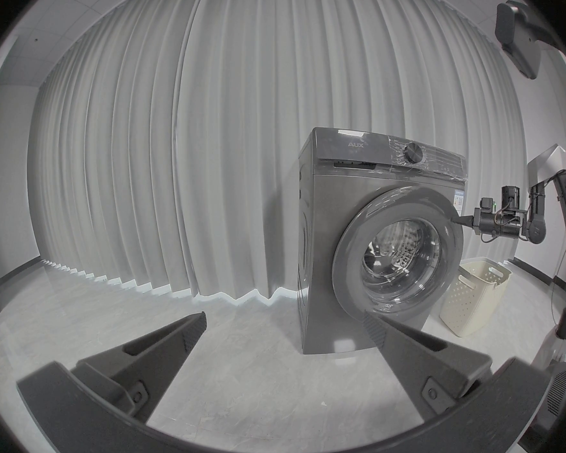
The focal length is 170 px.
Question: Hey, which is nearer the camera, point (267, 240) or point (316, 346)? Answer in a sentence.
Answer: I'd say point (316, 346).

Question: Point (286, 200) or point (359, 260), which one's closer? Tell me briefly.
Answer: Looks like point (359, 260).

Question: quick check: point (367, 353) or point (372, 175) closer to cam? Answer in a sentence.
Answer: I'd say point (372, 175).

Question: What is the direct line distance between point (316, 346) and point (359, 260)? Tell me briefly.
Answer: Close to 0.413 m.

Question: Estimate the true distance between point (309, 190) and point (372, 175). Tell me briefly.
Answer: approx 0.176 m

